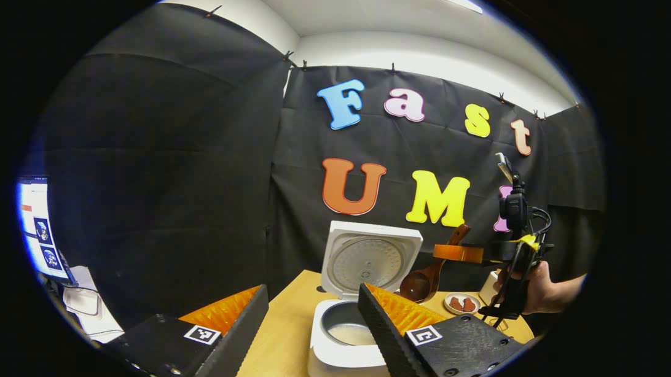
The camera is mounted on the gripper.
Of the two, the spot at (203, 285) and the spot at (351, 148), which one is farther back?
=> spot at (351, 148)
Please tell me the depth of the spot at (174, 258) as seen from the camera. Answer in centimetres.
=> 49.1
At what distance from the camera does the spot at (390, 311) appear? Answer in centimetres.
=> 9.5
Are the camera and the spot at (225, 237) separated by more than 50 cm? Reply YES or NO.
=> YES
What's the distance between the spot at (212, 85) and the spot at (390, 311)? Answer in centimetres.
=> 89.3
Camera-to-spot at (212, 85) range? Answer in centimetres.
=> 56.5
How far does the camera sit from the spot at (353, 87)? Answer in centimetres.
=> 99.8
